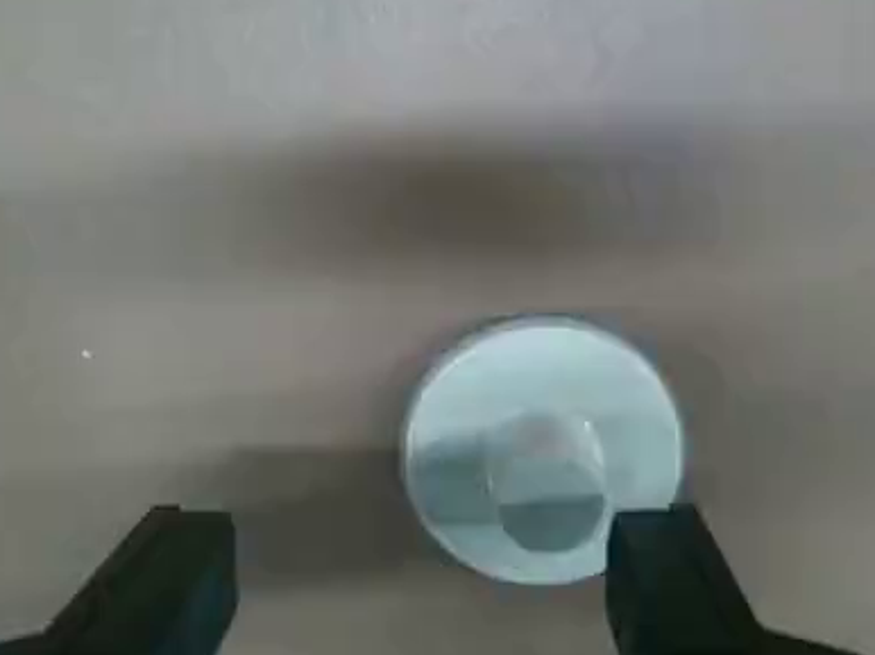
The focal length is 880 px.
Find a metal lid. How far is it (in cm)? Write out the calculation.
Pixel: (545, 352)
Edges: (440, 546), (635, 351)
Apparent size = √((635 − 440)² + (546 − 351)²) = 276 px
True size ≈ 6.1 cm
Depth = focal length × true size ÷ apparent size = 880 × 6.1 ÷ 276 = 19.4 cm
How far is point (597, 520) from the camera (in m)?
0.19
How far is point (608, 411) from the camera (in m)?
0.19
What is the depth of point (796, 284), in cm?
18.9
